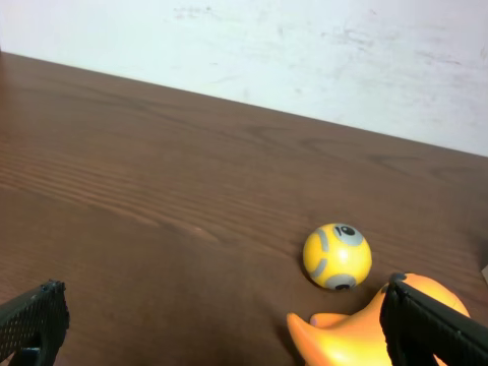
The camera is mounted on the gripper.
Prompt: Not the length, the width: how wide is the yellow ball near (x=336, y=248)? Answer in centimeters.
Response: 5.6 cm

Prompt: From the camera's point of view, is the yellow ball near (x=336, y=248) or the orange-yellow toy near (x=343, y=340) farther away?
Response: The yellow ball

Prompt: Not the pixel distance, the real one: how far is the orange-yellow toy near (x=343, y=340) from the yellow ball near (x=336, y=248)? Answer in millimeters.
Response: 85 mm

